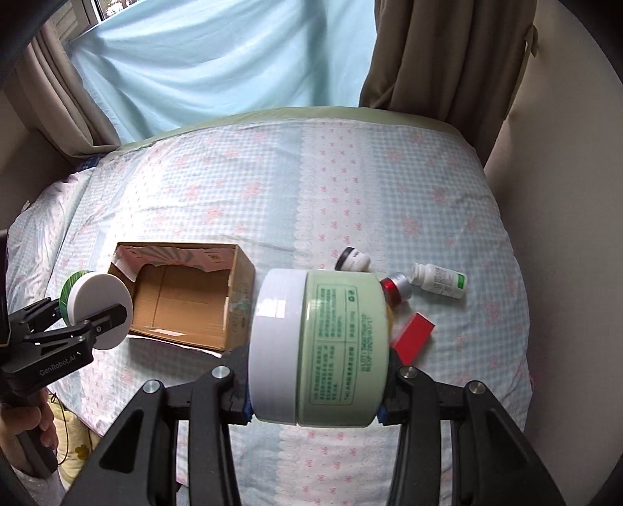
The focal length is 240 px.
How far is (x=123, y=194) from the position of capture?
22.75 inches

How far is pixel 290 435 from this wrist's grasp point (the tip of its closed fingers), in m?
0.320

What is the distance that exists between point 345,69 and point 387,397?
0.968 metres

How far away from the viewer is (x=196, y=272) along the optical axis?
45.3cm

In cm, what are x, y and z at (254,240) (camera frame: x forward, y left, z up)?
(46.9, 11.6, 5.3)

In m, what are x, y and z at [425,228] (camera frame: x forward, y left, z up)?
(0.449, -0.234, 0.079)

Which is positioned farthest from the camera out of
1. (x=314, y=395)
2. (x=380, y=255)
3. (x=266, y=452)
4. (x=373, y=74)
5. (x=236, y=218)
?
(x=373, y=74)

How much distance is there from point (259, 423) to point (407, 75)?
90.0 centimetres

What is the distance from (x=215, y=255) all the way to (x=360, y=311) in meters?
0.369

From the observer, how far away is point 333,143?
1.809ft

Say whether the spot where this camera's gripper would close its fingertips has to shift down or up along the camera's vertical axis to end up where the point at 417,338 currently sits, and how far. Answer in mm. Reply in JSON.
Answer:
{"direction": "down", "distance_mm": 78}

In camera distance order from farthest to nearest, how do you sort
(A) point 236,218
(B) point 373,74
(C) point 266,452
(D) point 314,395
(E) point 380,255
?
(B) point 373,74
(A) point 236,218
(E) point 380,255
(C) point 266,452
(D) point 314,395

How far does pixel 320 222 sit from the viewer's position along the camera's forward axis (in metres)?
0.473

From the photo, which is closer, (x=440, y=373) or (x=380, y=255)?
(x=440, y=373)

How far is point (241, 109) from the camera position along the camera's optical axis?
32.40 inches

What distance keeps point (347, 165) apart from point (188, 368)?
55.4 cm

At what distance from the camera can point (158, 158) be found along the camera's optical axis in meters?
0.614

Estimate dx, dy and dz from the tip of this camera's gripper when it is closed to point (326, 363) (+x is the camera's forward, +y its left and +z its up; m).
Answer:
(-0.061, -0.003, 0.007)

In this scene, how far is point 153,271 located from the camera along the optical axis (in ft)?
1.508

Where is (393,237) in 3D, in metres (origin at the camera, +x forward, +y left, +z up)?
(0.449, -0.159, 0.057)

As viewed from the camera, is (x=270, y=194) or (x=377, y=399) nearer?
(x=377, y=399)

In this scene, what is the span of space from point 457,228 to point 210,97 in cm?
101.8

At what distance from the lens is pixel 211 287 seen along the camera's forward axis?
441mm

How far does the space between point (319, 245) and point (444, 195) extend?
1.039 feet

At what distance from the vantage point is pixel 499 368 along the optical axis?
32.6 centimetres

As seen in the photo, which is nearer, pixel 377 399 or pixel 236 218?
pixel 377 399

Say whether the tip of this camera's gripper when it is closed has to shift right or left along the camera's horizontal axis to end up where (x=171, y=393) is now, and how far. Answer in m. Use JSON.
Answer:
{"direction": "left", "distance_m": 0.052}
